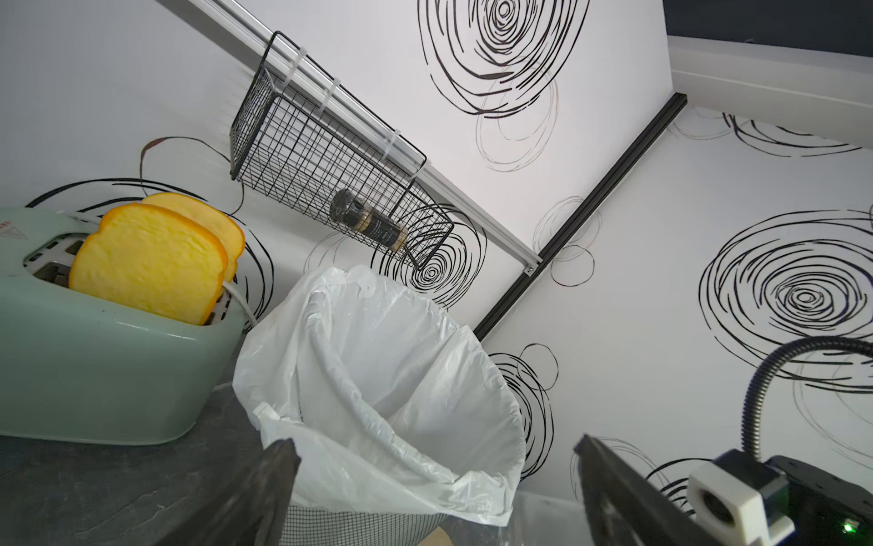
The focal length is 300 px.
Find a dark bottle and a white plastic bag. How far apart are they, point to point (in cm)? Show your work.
Dark bottle: pixel (353, 213), depth ~ 37.8 cm
White plastic bag: pixel (444, 444), depth ~ 39.7 cm
Difference in the image plane ~ 30.1 cm
Depth difference = 39.7 - 37.8 = 1.9 cm
Total distance = sqrt(difference in the image plane**2 + depth difference**2) = sqrt(30.1**2 + 1.9**2) = 30.2 cm
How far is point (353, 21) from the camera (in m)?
0.410
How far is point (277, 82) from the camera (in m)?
0.382
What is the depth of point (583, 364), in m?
0.767
